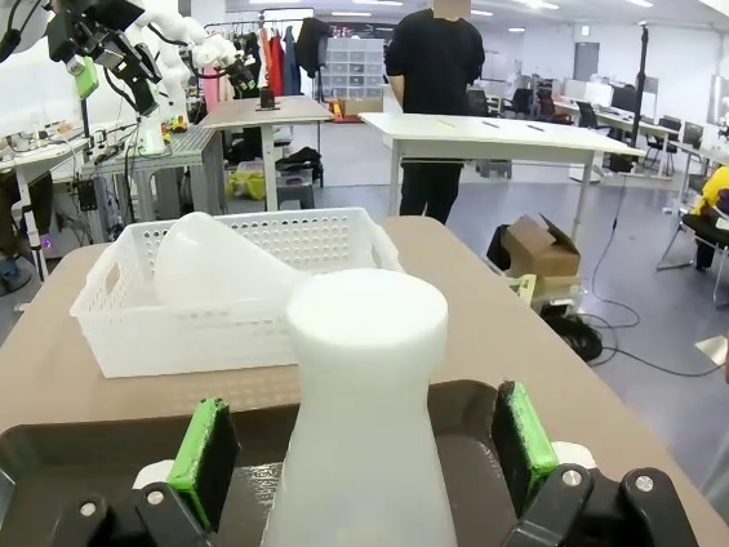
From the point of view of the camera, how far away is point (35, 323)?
0.449 meters

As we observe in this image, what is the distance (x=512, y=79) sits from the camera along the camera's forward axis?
571.9cm

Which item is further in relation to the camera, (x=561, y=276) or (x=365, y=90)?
(x=365, y=90)

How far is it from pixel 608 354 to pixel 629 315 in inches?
18.17

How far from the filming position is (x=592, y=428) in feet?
1.074

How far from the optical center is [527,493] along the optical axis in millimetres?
95

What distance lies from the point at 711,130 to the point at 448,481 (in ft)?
20.124

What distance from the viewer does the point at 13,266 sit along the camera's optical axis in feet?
8.276

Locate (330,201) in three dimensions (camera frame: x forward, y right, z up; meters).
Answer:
(3.803, -0.273, 0.588)

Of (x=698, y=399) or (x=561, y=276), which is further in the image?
(x=561, y=276)

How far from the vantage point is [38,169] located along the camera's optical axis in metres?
1.939

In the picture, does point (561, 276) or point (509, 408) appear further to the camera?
point (561, 276)

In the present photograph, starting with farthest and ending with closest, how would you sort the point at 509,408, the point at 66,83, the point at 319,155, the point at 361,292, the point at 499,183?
the point at 499,183, the point at 319,155, the point at 66,83, the point at 361,292, the point at 509,408

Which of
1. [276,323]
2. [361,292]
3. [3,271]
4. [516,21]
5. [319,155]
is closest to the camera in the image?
[361,292]

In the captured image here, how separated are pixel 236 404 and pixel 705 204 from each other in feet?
11.469

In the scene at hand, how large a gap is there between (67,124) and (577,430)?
263.0 cm

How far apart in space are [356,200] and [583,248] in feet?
5.986

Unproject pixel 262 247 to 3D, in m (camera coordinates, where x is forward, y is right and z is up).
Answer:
(0.548, -0.121, 0.032)

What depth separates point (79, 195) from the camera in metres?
1.982

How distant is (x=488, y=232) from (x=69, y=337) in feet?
9.955

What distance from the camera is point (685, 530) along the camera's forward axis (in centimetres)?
6.7

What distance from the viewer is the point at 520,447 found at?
0.343 feet

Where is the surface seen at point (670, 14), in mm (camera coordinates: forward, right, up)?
(4435, 3940, 3384)
